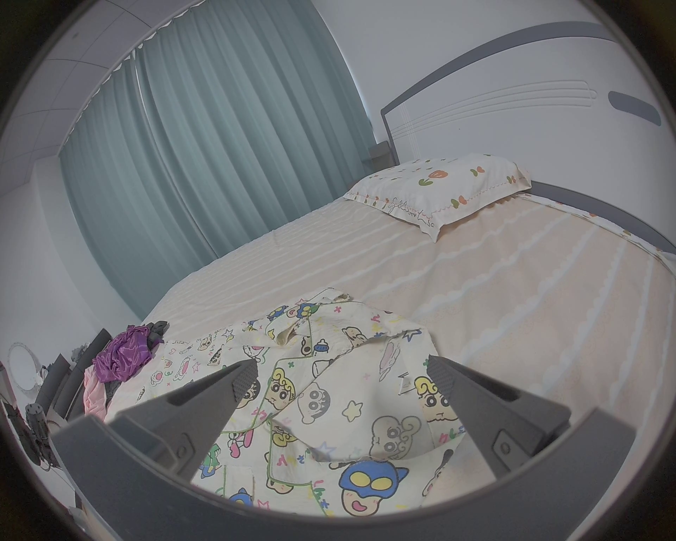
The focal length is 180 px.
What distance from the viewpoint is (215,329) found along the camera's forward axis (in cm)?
38.6

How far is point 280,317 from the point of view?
0.279 m

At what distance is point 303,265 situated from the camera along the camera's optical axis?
0.490 meters

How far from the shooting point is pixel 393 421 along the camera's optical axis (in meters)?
0.124

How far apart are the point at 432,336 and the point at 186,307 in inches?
33.83

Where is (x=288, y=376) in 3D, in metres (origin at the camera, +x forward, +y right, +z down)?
(0.196, -0.058, 0.127)

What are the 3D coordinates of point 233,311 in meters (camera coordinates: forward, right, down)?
(0.424, -0.265, 0.104)

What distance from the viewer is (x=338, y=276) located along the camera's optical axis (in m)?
0.374

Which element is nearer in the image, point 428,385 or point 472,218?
point 428,385

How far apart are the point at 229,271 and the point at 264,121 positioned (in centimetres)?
115.8

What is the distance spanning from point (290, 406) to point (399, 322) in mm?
154

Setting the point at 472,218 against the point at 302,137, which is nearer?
the point at 472,218

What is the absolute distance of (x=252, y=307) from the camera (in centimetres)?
40.3

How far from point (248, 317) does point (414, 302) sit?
0.339 m

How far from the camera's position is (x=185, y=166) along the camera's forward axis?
106.9 centimetres

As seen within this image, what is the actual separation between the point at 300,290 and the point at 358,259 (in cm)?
14.4

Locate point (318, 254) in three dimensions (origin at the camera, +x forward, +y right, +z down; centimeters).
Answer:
(51.2, -5.2, -4.7)

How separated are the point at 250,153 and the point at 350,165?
0.816 m

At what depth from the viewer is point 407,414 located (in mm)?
123

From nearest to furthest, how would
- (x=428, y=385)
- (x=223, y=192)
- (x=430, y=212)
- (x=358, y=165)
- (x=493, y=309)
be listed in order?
(x=428, y=385) → (x=493, y=309) → (x=430, y=212) → (x=223, y=192) → (x=358, y=165)

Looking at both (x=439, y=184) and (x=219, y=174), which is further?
(x=219, y=174)

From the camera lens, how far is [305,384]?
190 millimetres

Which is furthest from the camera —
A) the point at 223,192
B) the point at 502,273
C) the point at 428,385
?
the point at 223,192
